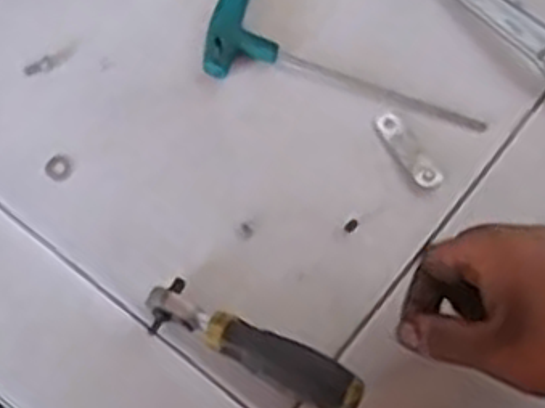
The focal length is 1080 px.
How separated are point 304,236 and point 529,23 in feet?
0.660

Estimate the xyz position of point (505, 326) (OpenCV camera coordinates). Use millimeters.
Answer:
(108, 57, 505)

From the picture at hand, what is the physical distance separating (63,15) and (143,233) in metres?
0.149

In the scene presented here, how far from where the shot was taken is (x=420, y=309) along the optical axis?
1.829 feet

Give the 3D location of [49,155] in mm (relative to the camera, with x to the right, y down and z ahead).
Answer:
(-130, -29, 624)

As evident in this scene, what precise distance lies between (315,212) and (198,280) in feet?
0.260

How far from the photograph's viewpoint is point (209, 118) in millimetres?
634

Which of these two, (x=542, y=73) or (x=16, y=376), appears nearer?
(x=16, y=376)

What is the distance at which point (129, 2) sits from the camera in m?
0.659

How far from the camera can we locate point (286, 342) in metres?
0.572

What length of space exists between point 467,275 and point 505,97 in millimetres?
178

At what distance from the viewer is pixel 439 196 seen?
62.8 cm

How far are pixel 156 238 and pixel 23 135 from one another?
0.335 feet

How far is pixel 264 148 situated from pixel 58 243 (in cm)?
13.1

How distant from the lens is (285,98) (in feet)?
2.115

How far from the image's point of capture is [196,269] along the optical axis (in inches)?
23.71

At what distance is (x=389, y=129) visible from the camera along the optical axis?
64.5 centimetres

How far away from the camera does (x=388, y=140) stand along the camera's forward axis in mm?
642

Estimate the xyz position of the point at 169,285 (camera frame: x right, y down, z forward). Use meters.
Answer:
(-0.057, 0.045, 0.593)

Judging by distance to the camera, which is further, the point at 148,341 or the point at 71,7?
the point at 71,7
